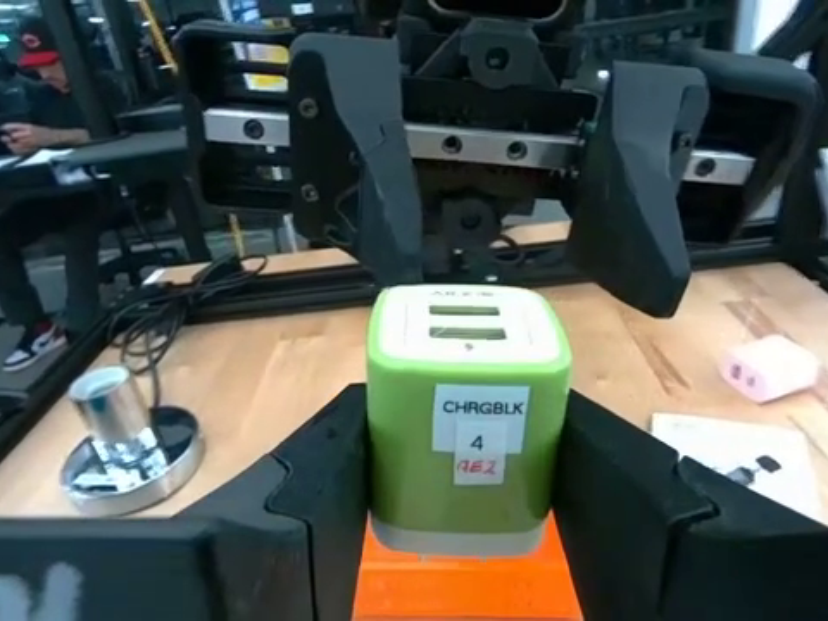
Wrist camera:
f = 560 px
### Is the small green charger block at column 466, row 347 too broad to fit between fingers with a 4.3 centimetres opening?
no

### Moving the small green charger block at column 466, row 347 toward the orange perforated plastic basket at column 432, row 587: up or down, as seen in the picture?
down

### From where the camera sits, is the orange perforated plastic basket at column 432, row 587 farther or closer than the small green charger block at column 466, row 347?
farther

